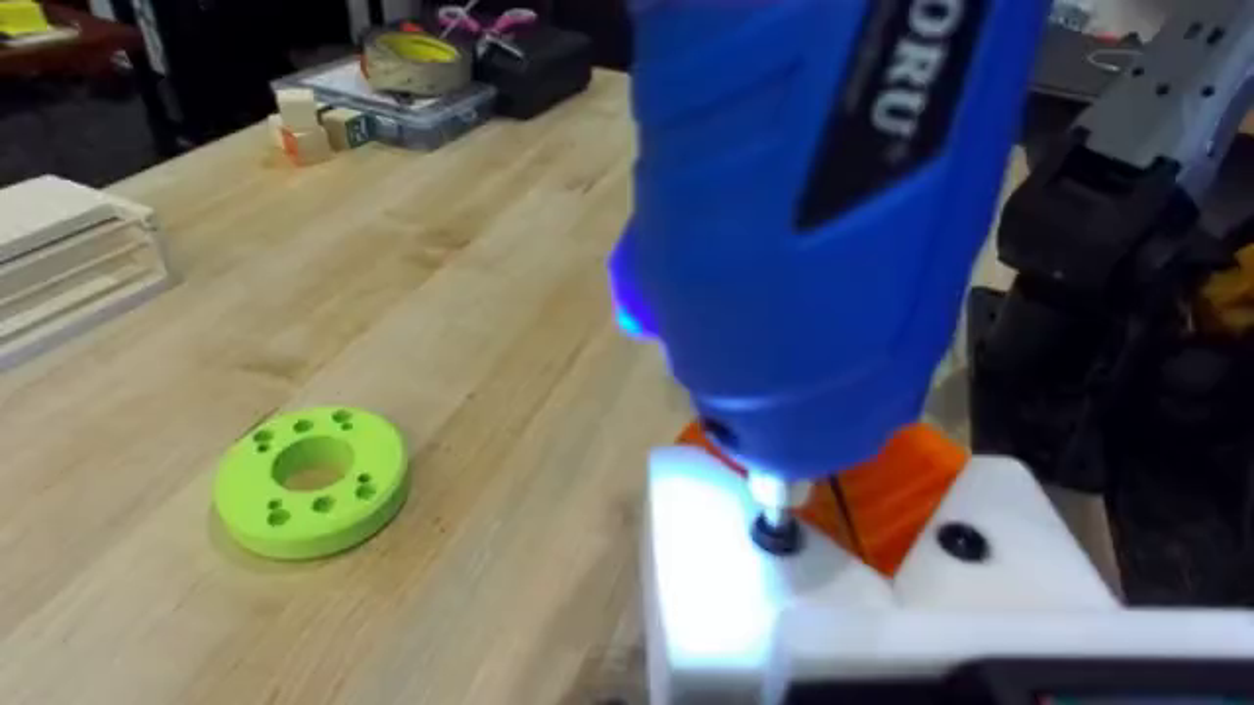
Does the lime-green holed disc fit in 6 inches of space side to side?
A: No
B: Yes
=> B: Yes
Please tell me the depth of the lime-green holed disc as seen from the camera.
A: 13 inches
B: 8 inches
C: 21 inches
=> A: 13 inches
